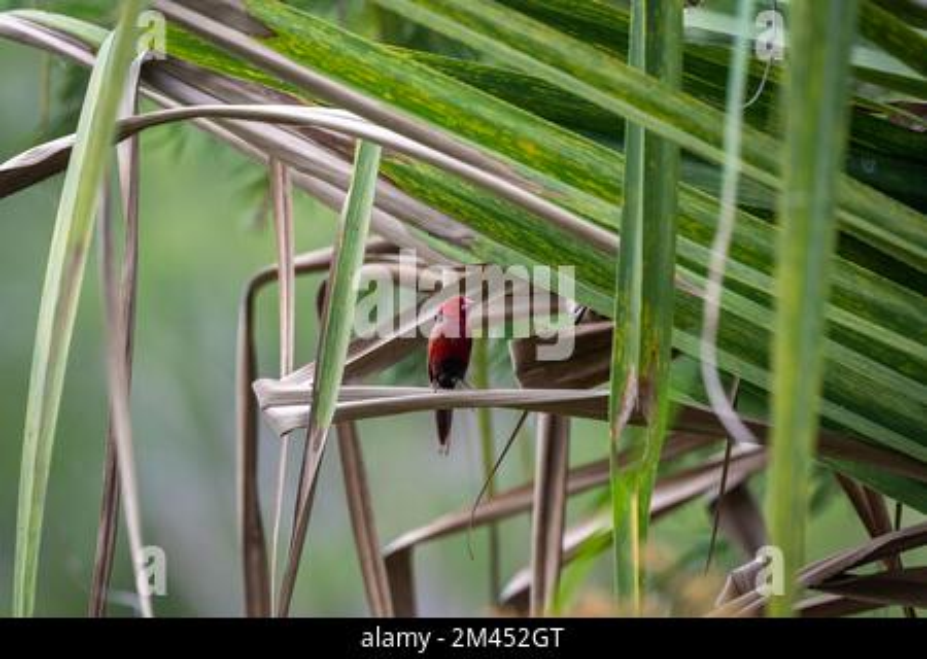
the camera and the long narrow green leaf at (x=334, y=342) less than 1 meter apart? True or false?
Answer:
false
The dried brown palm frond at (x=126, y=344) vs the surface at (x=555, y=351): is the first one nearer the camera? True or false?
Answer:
true
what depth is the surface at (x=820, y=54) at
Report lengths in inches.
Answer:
48.9 inches
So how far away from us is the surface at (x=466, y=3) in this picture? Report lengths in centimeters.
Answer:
171.2 centimeters
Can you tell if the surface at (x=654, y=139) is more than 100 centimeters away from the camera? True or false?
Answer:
true
